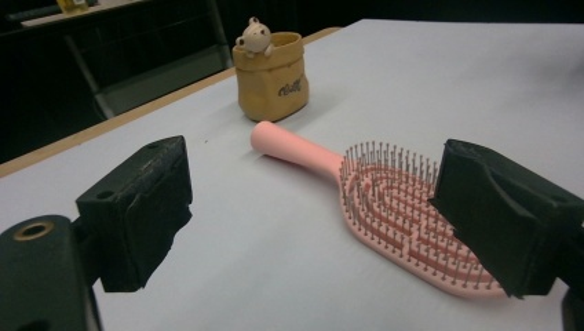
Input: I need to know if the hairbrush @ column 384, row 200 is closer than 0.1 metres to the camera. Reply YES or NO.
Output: NO
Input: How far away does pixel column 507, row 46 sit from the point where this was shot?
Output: 0.417 metres
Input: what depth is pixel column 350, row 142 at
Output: 0.284 metres
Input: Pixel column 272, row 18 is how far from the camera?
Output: 1.592 metres
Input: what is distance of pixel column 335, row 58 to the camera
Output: 0.481 metres
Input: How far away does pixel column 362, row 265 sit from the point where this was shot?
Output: 0.178 metres
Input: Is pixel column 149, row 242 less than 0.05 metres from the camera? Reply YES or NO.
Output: NO
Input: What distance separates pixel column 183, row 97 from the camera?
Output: 0.492 metres
